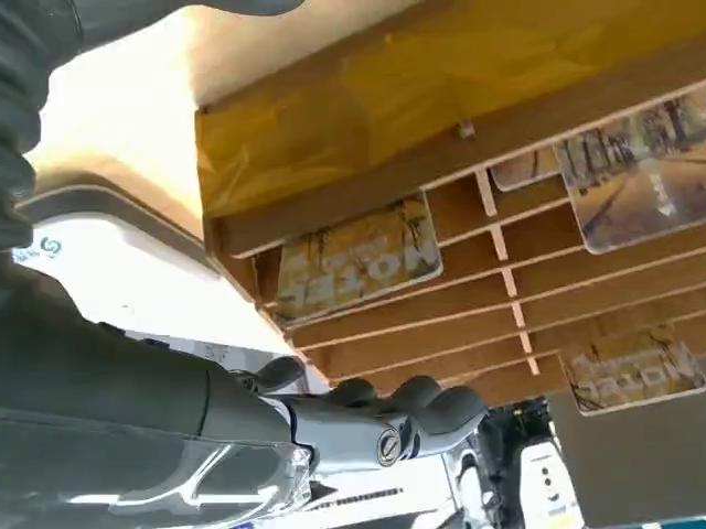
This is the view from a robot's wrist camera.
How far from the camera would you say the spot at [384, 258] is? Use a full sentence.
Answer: The distance between the lens and the spot at [384, 258] is 148mm.
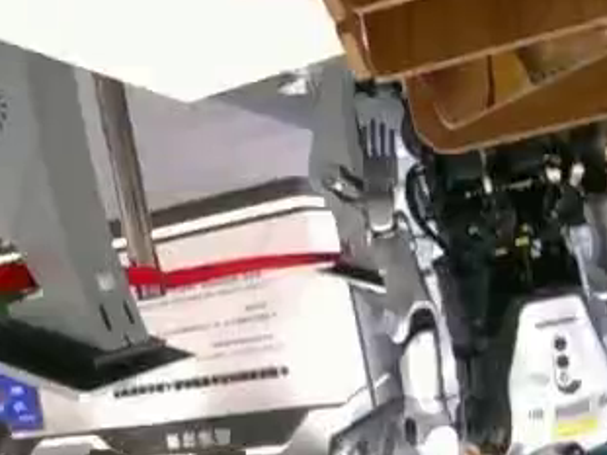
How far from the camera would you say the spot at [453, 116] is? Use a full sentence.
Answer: The distance between the lens and the spot at [453, 116] is 250mm.
